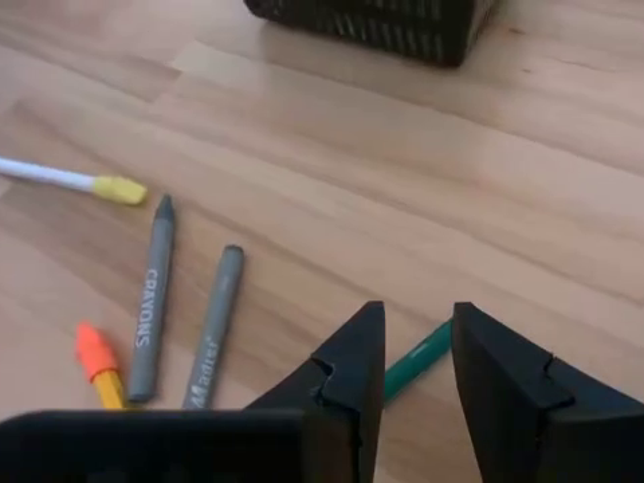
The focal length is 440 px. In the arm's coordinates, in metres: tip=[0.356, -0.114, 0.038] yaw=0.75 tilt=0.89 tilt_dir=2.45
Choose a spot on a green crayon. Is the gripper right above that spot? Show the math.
Green crayon: pixel (416, 358)
Going straight down, the gripper lands at: (434, 362)
Error right in the image ≈ -0.006 m
Error up in the image ≈ 0.001 m
Image right, in the arm's axes = (cos(yaw), sin(yaw)) = (cos(0.75), sin(0.75)) = (0.732, 0.682)
Image up, in the arm's axes = (-sin(yaw), cos(yaw)) = (-0.682, 0.732)
Move = error right × image right + error up × image up = -0.006 × (0.732, 0.682) + 0.001 × (-0.682, 0.732) = (-0.005, -0.003) m
Target = tip + move = (0.356, -0.114) + (-0.005, -0.003) = (0.351, -0.117) m
Length of the move = √((-0.005)² + (-0.003)²) = 0.006 m
Lined up (within 0.02 m)? 0.006 < 0.02, so yes
